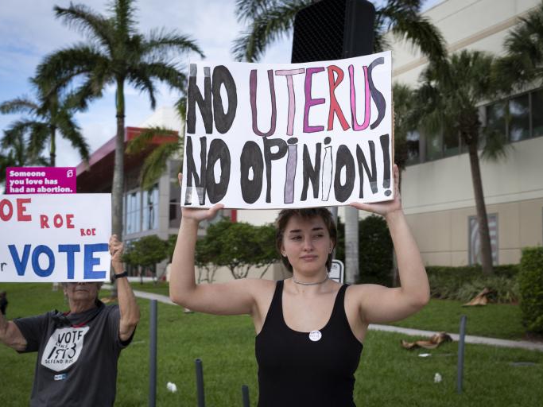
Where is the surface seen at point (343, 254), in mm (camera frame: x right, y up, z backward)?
(2834, -2031, -25879)

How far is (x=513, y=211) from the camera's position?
22.1 meters

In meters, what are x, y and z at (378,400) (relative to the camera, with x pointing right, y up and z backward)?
(1.24, -2.27, -7.55)

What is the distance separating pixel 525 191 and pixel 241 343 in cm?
1319

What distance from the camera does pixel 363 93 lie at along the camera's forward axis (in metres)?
2.69

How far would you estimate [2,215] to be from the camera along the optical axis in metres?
3.84

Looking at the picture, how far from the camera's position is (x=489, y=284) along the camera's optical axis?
19.7 m

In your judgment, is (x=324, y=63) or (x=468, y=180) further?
(x=468, y=180)

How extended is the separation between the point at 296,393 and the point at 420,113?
21.6 meters

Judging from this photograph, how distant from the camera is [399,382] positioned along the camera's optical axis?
843 cm

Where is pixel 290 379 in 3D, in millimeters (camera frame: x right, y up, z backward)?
(75, -691, -2561)

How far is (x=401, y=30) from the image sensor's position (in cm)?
1676

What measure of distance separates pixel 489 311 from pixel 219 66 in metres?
15.5

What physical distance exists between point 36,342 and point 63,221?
720mm

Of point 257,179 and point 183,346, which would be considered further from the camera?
point 183,346

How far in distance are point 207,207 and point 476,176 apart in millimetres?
20013

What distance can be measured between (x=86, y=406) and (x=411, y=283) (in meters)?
2.05

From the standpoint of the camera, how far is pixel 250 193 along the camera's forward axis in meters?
2.73

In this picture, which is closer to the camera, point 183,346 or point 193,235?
point 193,235

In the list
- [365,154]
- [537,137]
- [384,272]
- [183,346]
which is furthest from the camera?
[384,272]

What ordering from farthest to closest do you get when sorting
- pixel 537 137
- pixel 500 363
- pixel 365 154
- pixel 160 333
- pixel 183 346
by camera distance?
pixel 537 137
pixel 160 333
pixel 183 346
pixel 500 363
pixel 365 154

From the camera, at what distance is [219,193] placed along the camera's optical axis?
2.71 meters

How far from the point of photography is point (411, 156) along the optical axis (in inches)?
1077
